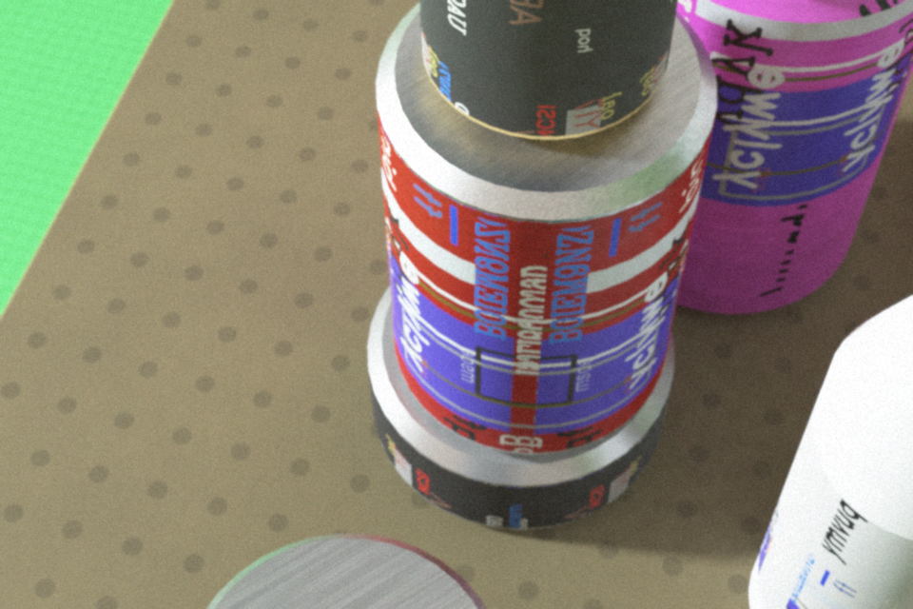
the point at (784,546) or the point at (702,287) farther away: the point at (702,287)
real distance the can at (537,253) to the point at (359,608): 8 centimeters
camera depth of the point at (659,475): 44 centimeters
the point at (742,109) ↔ the point at (499,289) distance: 9 centimeters
distance camera to the can at (537,253): 33 centimeters
depth offset the point at (742,109) relative to the point at (520,104): 8 centimeters
the point at (784,546) to the point at (520,104) dist: 14 centimeters
the point at (359,608) depth: 29 centimeters
